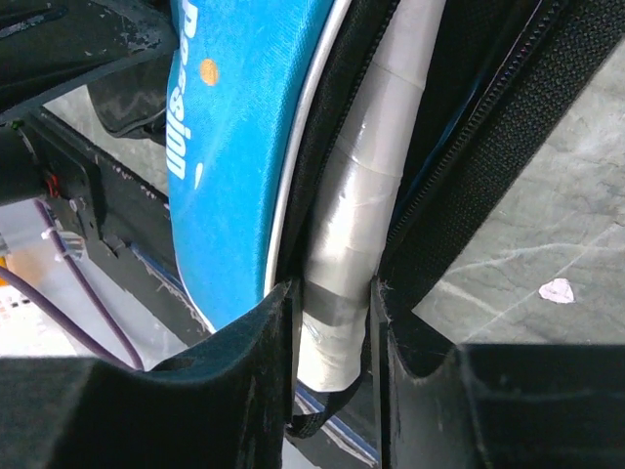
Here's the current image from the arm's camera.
The distance between the lens and the white-taped racket handle at x=365, y=195 is 122 millimetres.
